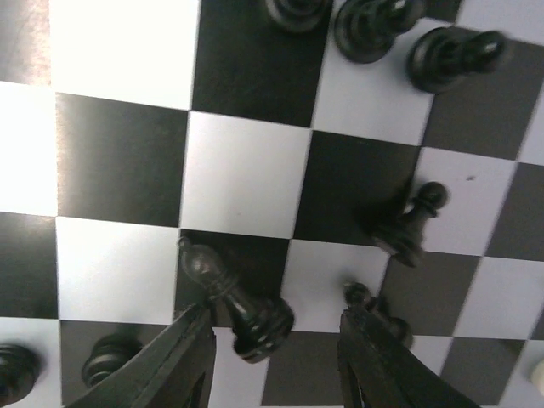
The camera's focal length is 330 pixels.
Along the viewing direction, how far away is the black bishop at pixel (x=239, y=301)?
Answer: approx. 8.8 cm
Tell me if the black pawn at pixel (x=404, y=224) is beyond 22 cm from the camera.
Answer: no
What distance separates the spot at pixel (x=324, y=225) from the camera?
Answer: approx. 9.6 cm
